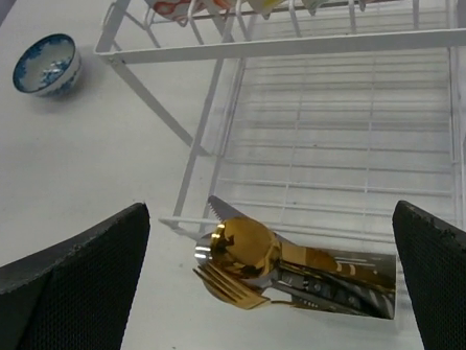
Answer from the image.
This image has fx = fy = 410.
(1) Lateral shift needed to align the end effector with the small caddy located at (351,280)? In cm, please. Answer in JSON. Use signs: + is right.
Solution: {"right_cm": 6.5}
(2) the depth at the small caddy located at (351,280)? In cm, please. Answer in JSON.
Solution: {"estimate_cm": 33.9}
